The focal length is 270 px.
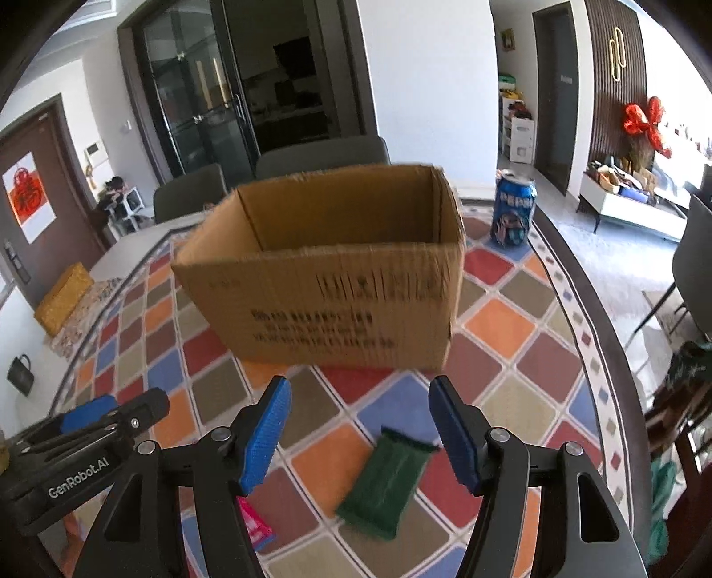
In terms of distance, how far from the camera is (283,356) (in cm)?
27.1

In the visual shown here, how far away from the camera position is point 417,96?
3.152ft

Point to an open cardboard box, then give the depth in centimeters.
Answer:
(337,276), 17.3 centimeters

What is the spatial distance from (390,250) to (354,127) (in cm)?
146.0

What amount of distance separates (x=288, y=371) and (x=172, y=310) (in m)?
0.274

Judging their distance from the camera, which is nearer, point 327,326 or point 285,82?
point 327,326

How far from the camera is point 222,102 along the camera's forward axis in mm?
1135

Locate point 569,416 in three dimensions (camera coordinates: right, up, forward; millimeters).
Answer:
(202, -106, 190)

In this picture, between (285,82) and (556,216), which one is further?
(285,82)

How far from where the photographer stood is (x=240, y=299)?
205mm

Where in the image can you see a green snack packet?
(384, 482)

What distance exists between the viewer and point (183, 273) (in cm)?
19.1

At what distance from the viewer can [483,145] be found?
3.544 feet

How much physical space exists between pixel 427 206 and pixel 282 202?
6.40 inches

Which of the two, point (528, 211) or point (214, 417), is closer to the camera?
point (214, 417)

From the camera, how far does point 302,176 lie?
0.874 feet

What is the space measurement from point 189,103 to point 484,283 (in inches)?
75.79

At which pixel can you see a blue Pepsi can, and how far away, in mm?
(512, 208), 320 mm

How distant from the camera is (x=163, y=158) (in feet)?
4.462

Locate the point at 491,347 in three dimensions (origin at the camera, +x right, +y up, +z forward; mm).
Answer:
(138, -43, 264)
